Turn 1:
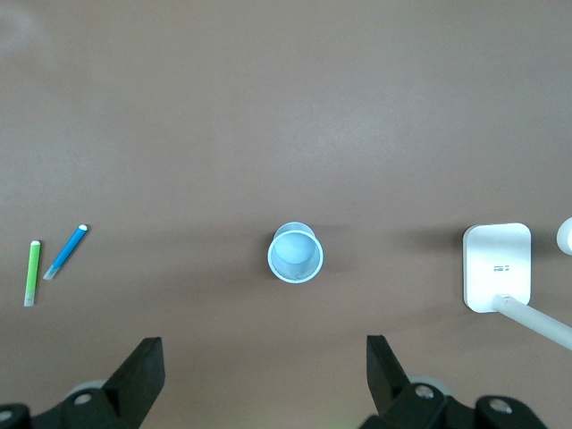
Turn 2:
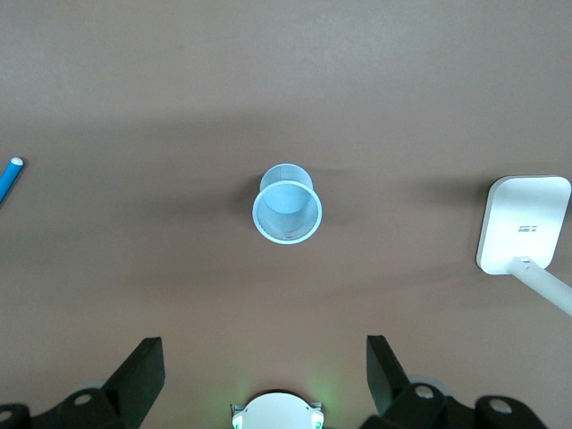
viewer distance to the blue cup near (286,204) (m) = 0.541
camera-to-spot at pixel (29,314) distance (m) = 0.627
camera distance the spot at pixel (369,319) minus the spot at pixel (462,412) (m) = 0.531
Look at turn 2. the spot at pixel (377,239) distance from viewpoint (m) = 0.572
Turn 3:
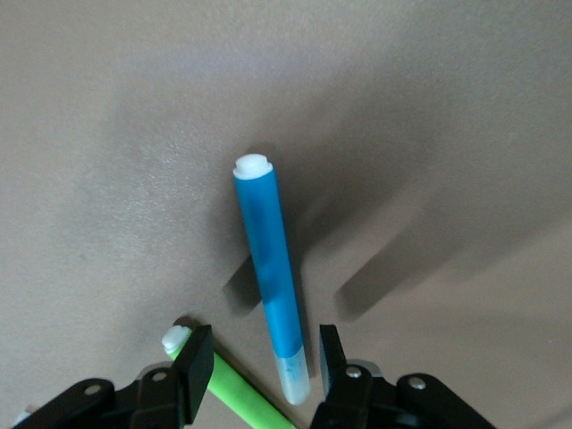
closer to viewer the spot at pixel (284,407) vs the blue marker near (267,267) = blue marker near (267,267)
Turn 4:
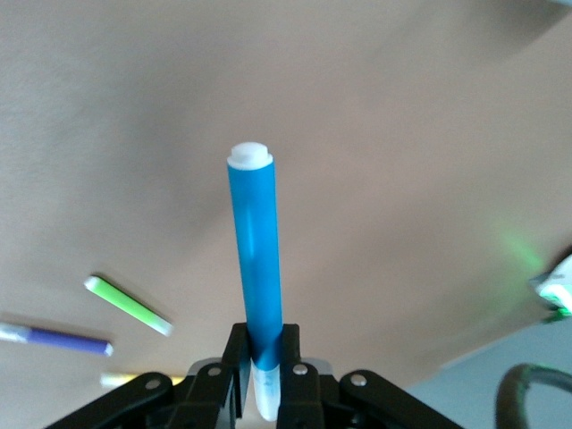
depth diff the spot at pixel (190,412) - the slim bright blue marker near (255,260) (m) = -0.031
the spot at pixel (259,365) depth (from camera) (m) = 0.150
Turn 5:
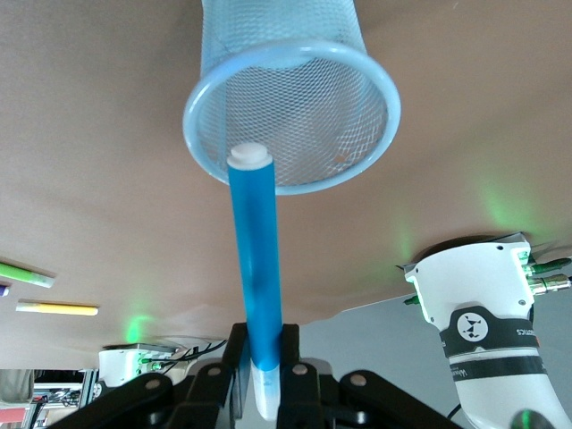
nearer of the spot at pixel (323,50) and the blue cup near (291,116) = spot at pixel (323,50)
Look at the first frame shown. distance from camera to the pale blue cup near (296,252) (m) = 0.655
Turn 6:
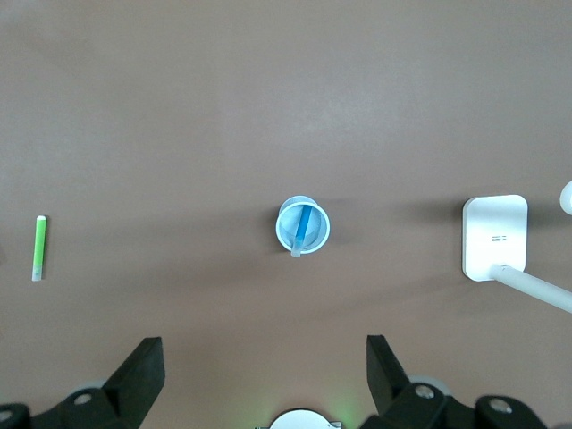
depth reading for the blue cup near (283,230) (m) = 0.631
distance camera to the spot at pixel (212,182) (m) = 0.665
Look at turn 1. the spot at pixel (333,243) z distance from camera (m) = 0.660
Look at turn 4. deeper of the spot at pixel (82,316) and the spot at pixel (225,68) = spot at pixel (82,316)
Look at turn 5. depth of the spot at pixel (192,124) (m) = 0.134
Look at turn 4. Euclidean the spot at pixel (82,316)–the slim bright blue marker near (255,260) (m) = 0.403
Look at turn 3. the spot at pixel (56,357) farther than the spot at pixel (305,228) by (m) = 0.052
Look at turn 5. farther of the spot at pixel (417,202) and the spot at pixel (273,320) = spot at pixel (417,202)
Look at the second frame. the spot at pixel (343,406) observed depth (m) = 0.713
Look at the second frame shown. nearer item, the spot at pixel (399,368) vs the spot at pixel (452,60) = spot at pixel (399,368)
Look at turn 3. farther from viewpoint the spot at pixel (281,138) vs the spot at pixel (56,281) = spot at pixel (56,281)
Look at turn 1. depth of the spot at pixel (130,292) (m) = 0.681
